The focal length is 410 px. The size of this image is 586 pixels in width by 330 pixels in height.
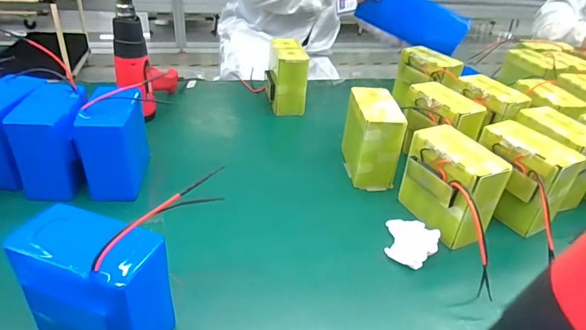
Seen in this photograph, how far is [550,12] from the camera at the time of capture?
1350mm

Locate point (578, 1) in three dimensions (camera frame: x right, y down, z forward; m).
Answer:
(0.947, -0.542, 1.349)

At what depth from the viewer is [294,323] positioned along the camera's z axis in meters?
0.519

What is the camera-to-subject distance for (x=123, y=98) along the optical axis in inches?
26.18

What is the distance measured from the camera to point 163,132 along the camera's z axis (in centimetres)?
90.4

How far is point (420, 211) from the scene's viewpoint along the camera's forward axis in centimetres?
70.0

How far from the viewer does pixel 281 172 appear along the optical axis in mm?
818

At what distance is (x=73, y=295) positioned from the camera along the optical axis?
1.254 ft

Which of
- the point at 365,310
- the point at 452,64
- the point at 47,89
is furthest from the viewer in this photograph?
the point at 452,64

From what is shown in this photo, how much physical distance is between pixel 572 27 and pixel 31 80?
149.2cm

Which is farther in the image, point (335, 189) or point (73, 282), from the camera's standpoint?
point (335, 189)

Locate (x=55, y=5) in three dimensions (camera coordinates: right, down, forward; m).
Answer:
(-1.259, -0.844, 2.161)

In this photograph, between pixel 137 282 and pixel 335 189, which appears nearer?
pixel 137 282

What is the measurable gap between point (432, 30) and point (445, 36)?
41 mm

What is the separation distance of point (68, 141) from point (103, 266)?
322 mm

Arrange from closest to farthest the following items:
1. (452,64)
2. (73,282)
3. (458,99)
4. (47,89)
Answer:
(73,282) → (47,89) → (458,99) → (452,64)

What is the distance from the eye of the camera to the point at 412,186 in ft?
2.298

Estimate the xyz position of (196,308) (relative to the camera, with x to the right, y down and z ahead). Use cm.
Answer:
(-12.5, 18.5, 52.5)

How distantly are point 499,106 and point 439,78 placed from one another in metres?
0.174

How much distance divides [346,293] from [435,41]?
2.551 feet

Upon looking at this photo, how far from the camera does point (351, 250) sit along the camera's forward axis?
0.631m

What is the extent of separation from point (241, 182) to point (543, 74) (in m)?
0.793

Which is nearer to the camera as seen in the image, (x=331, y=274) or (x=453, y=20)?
(x=331, y=274)
